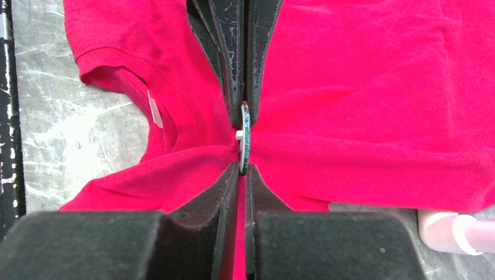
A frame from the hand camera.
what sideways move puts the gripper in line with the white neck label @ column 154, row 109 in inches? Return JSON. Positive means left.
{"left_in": 3.1}
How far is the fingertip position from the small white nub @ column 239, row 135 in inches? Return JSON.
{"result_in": 0.9}
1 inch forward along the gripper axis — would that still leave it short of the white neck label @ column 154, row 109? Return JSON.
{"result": true}
